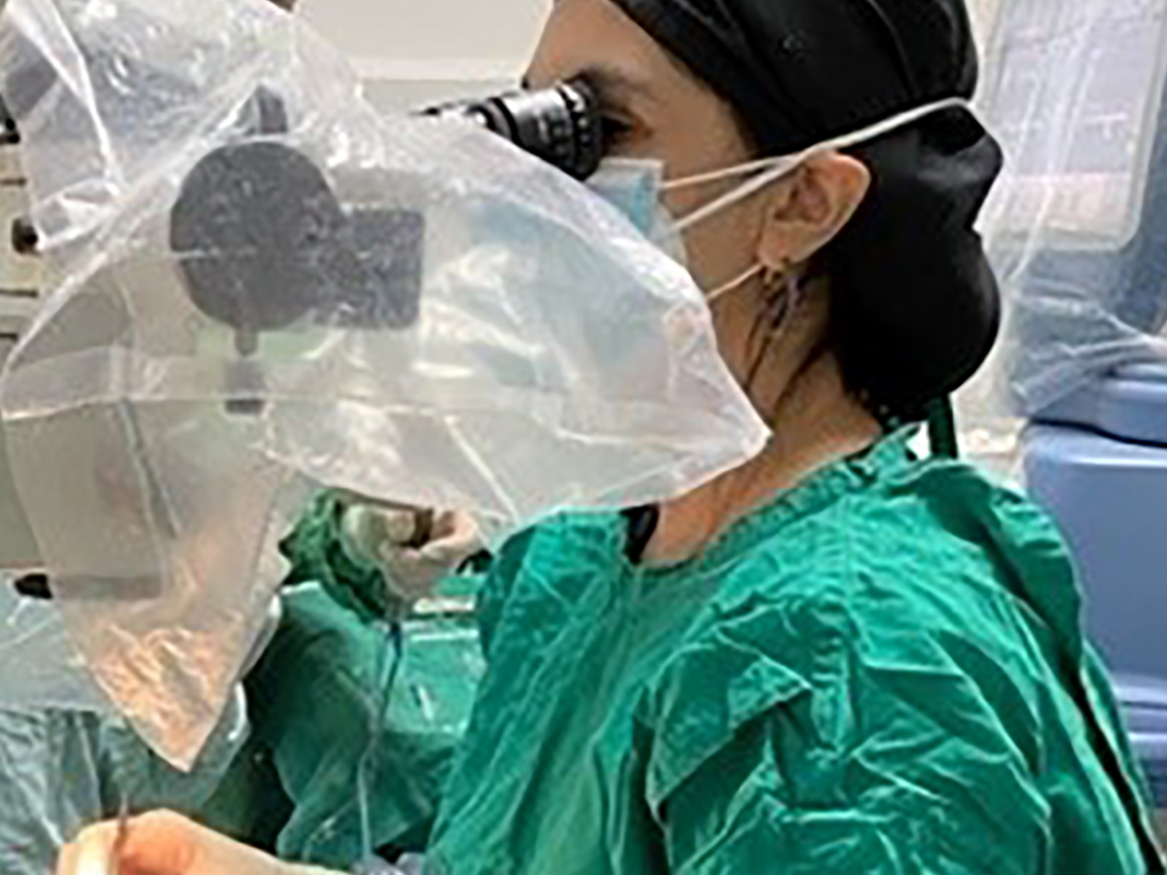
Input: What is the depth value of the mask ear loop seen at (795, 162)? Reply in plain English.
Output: Estimated at 1.51m.
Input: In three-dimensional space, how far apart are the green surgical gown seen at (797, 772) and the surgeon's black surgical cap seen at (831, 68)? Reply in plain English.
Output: 0.36m or so.
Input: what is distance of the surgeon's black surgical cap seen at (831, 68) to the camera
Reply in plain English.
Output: 1.51m or so.
